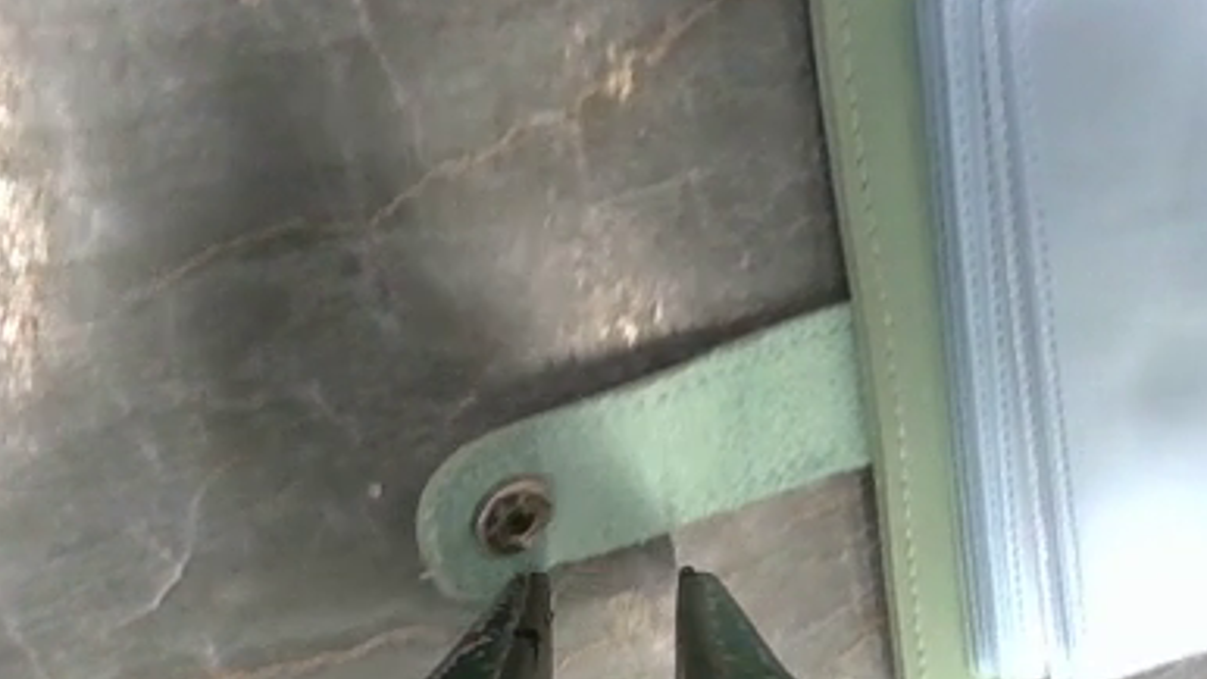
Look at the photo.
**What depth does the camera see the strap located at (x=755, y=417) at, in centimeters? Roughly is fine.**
15 cm.

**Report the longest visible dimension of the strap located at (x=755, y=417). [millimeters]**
57 mm.

